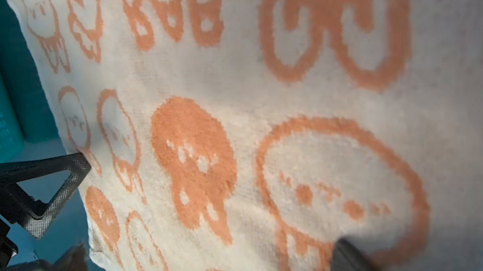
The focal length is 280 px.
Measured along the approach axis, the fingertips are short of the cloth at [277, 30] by 18 mm.
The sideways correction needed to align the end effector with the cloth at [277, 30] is 23 mm right.
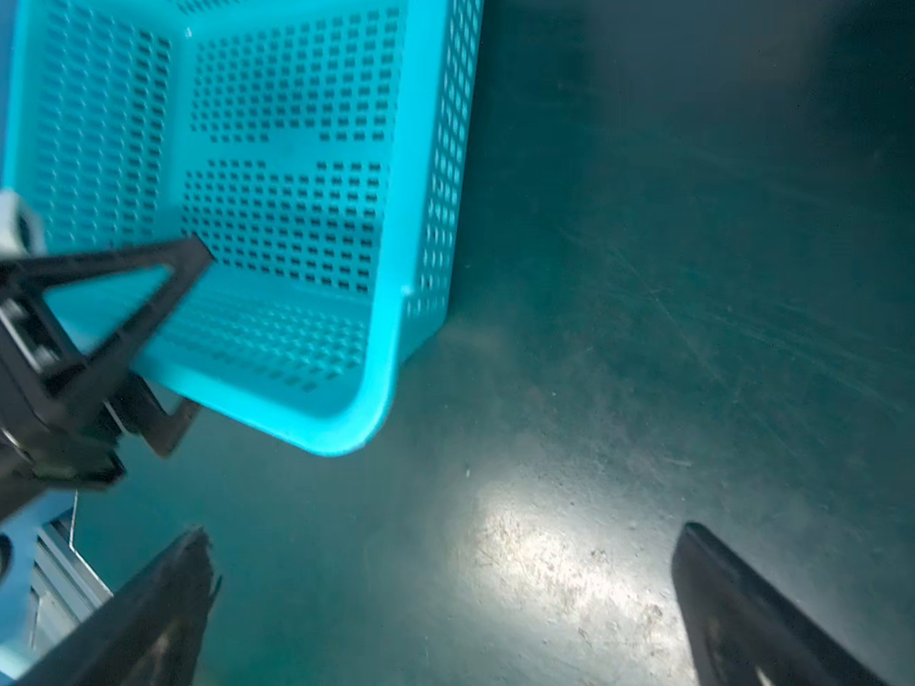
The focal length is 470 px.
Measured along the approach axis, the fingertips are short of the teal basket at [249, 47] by 323 mm.
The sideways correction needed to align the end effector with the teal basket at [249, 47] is 127 mm left.
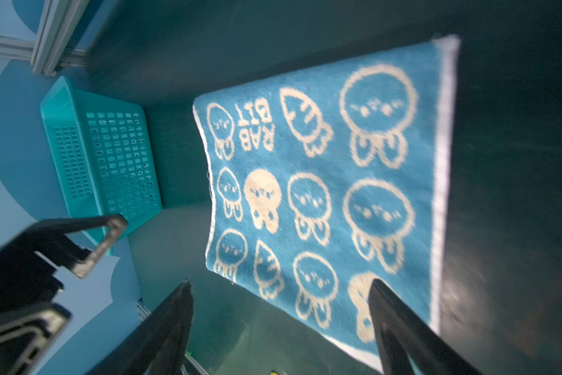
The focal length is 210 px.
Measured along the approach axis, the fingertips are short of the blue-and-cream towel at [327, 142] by 107 mm.
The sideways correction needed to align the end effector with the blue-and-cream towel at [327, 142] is 46 mm right.
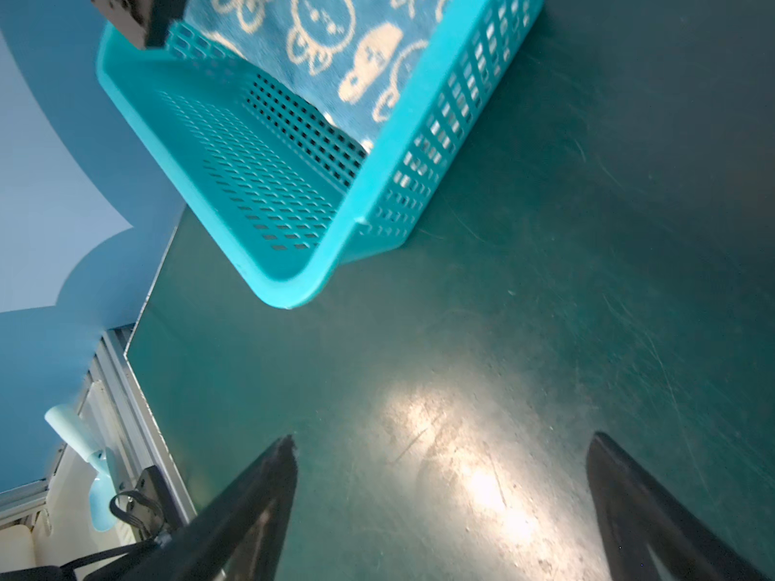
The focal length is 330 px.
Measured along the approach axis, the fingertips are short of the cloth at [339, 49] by 234 mm.
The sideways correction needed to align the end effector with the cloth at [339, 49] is 67 mm left.
